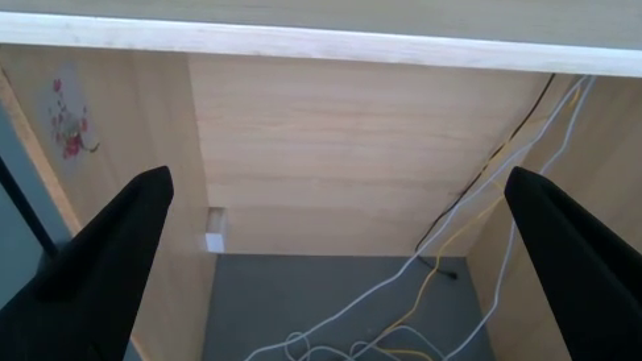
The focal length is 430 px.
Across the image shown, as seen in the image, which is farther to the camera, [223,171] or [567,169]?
[223,171]

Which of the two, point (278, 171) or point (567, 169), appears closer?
point (567, 169)

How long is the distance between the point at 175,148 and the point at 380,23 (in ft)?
1.79

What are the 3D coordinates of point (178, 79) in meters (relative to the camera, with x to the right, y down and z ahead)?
(-0.245, -0.171, 0.751)

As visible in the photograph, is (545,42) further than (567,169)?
No

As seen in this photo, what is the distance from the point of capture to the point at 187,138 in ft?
2.73

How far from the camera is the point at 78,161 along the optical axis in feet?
1.31

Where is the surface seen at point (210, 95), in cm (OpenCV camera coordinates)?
(-21.9, -16.5, 86.4)

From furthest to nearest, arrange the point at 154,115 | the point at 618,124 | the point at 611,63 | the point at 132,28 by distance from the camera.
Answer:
the point at 618,124 → the point at 154,115 → the point at 611,63 → the point at 132,28

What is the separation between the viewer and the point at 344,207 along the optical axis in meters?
1.13

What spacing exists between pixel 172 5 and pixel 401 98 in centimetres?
68.2

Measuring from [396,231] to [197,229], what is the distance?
0.55 metres

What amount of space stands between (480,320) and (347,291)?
365 mm

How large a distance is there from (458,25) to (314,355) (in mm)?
958

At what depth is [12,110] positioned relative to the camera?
31.0 cm

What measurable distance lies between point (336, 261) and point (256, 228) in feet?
0.82

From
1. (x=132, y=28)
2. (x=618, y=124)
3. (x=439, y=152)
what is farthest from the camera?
(x=439, y=152)

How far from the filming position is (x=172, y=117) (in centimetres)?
71.8

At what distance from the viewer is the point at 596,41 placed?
289 millimetres

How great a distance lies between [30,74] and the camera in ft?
1.04

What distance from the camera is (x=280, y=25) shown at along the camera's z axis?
26.3cm

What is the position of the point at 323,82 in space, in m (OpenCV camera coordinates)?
(0.005, -0.188, 0.859)

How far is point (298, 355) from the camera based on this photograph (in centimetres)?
106.7
